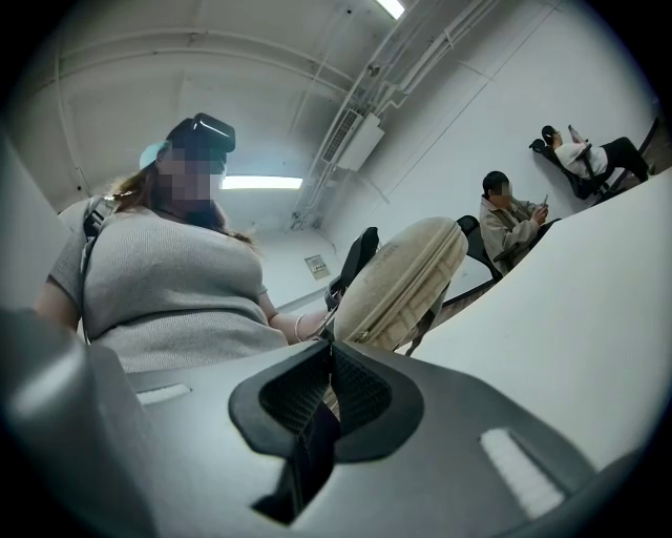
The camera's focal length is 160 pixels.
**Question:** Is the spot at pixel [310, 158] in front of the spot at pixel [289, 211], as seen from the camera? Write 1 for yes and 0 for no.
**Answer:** 1

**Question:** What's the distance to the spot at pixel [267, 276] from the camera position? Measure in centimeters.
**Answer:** 262

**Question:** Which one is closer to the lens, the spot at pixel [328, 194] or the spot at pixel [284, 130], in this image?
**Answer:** spot at pixel [284, 130]

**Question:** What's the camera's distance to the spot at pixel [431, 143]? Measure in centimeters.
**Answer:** 165

